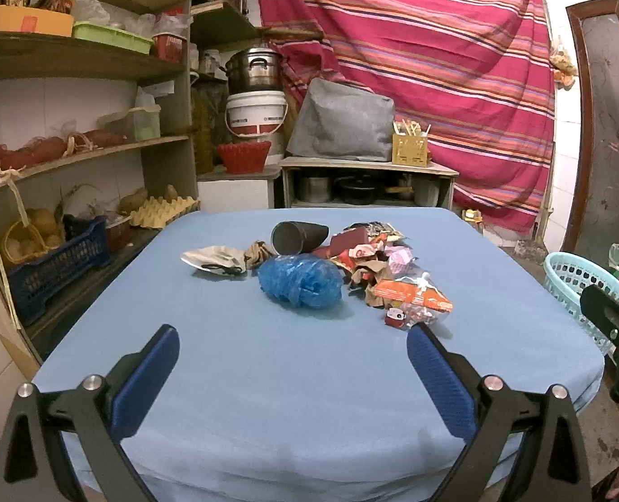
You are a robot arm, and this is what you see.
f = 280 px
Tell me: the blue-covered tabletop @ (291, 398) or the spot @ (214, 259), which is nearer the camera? the blue-covered tabletop
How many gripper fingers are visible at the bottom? Two gripper fingers are visible.
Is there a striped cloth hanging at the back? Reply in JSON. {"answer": "yes"}
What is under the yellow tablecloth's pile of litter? The tablecloth is blue, not yellow, and the litter rests directly on it.
